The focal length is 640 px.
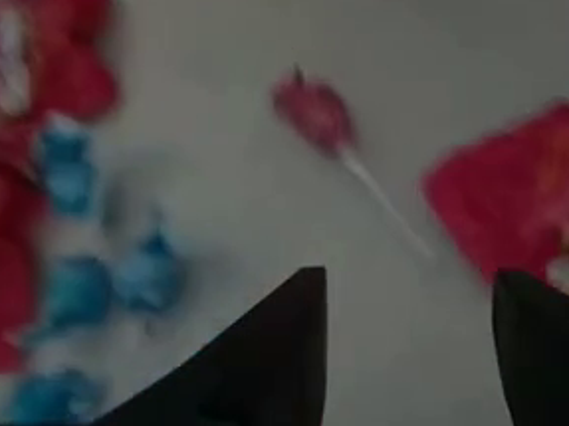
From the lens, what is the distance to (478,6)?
227 millimetres

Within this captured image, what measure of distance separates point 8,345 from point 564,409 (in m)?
0.21

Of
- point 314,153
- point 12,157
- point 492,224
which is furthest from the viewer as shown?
point 12,157

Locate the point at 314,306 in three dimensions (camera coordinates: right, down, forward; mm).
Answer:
(4, 13, 89)

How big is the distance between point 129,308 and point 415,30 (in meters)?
0.14

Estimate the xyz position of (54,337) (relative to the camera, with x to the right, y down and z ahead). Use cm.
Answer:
(-8.0, 4.4, 23.7)

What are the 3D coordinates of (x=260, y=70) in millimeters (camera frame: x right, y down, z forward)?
(-9, -56, 254)

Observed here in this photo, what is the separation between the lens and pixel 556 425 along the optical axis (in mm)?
79

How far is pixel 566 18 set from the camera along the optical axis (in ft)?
0.69

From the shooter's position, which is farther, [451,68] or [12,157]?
[12,157]

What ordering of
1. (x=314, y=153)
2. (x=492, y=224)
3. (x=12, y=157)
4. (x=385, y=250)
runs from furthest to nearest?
(x=12, y=157) > (x=314, y=153) > (x=385, y=250) > (x=492, y=224)

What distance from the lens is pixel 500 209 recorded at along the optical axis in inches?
7.24

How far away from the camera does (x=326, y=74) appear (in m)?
0.24

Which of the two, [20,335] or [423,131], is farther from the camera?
[20,335]

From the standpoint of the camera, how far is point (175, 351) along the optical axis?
0.22m

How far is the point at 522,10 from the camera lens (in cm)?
21.9

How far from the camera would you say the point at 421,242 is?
8.02 inches

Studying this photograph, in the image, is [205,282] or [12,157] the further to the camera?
[12,157]

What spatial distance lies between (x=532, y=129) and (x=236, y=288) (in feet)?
0.36

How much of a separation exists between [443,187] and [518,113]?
4.1cm

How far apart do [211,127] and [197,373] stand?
0.19 m

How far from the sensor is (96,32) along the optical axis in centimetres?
29.1
